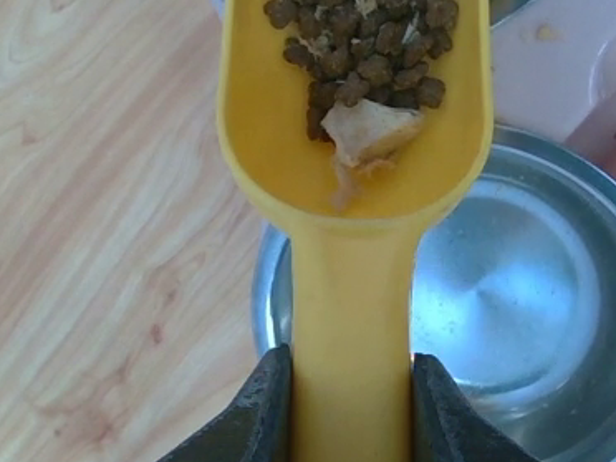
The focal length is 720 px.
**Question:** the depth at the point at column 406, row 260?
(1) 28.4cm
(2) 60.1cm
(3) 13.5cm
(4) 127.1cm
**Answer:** (3) 13.5cm

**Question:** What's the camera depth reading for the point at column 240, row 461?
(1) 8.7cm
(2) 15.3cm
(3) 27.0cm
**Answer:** (1) 8.7cm

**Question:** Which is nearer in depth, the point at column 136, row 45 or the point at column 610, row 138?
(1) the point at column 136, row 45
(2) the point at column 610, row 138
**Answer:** (2) the point at column 610, row 138

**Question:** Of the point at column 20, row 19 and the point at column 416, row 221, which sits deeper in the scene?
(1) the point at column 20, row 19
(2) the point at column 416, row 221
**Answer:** (1) the point at column 20, row 19

